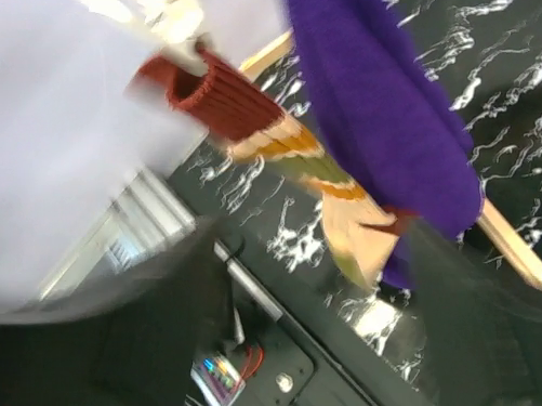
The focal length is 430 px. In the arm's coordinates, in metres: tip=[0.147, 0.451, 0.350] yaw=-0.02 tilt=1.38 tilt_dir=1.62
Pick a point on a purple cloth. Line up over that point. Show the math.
Purple cloth: pixel (344, 69)
Where the gripper would land: (439, 337)
Error right in the image ~ 0.009 m (measured in the arm's xy plane; from this camera angle, the point appears left of the landing spot)
Error up in the image ~ 0.084 m
Image right, in the arm's axes = (cos(yaw), sin(yaw)) = (cos(-0.02), sin(-0.02)) = (1.000, -0.020)
Image up, in the arm's axes = (-sin(yaw), cos(yaw)) = (0.020, 1.000)
Move = error right * image right + error up * image up = 0.009 * (1.000, -0.020) + 0.084 * (0.020, 1.000) = (0.011, 0.084) m
New position = tip + move = (0.147, 0.451) + (0.011, 0.084) = (0.158, 0.535) m
Distance to move = sqrt(0.011**2 + 0.084**2) = 0.085 m
Lined up before the move (within 0.02 m)? 0.085 >= 0.02, so no
